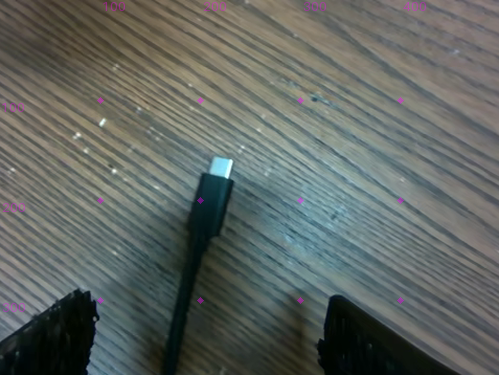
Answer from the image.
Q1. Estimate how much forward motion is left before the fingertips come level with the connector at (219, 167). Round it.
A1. about 0.04 metres

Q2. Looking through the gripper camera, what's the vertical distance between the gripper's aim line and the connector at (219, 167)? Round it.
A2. 0.03 metres up

